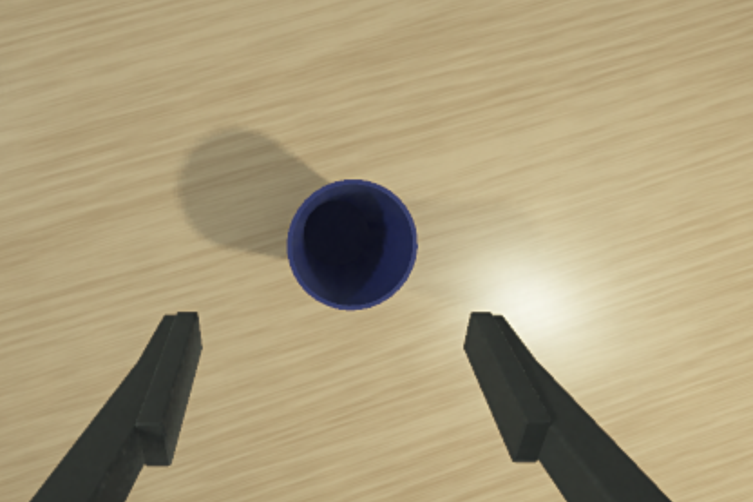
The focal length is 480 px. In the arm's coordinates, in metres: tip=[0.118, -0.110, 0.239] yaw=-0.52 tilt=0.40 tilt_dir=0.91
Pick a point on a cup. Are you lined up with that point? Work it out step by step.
Cup: pixel (352, 245)
Where the gripper would land: (300, 247)
Offset right in the image: about 0.042 m
Offset up in the image: about -0.003 m
Image right, in the arm's axes = (cos(yaw), sin(yaw)) = (cos(-0.52), sin(-0.52)) = (0.868, -0.497)
Image up, in the arm's axes = (-sin(yaw), cos(yaw)) = (0.497, 0.868)
Move = offset right * image right + offset up * image up = 0.042 * (0.868, -0.497) + (-0.003) * (0.497, 0.868) = (0.035, -0.023) m
New position = tip + move = (0.118, -0.110) + (0.035, -0.023) = (0.153, -0.133) m
Length of the move = sqrt(0.035^2 + (-0.023)^2) = 0.042 m
Lined up (within 0.02 m)? 0.042 >= 0.02, so no
